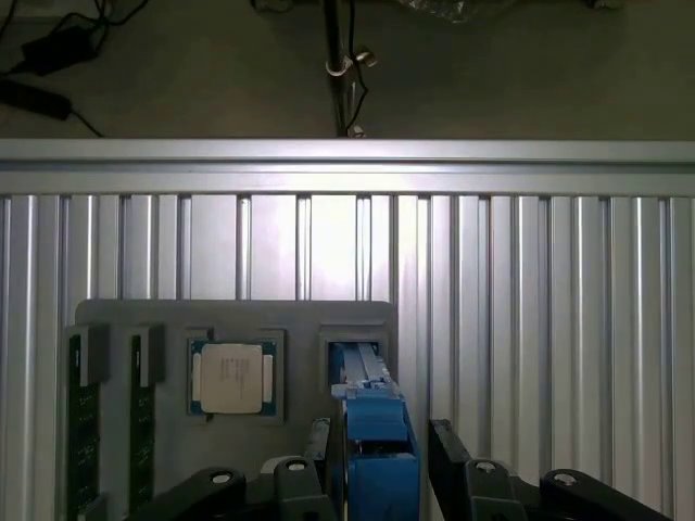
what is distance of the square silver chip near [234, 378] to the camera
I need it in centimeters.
Roughly 25.4 cm from the viewpoint.

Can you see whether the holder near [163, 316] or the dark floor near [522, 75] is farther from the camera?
The dark floor is further away.

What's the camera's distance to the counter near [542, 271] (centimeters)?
28.3 cm, roughly.

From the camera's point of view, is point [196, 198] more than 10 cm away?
Yes

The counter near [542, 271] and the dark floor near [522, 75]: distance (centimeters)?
Estimated: 103.3 cm.

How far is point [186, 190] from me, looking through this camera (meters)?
That's 0.280 m.

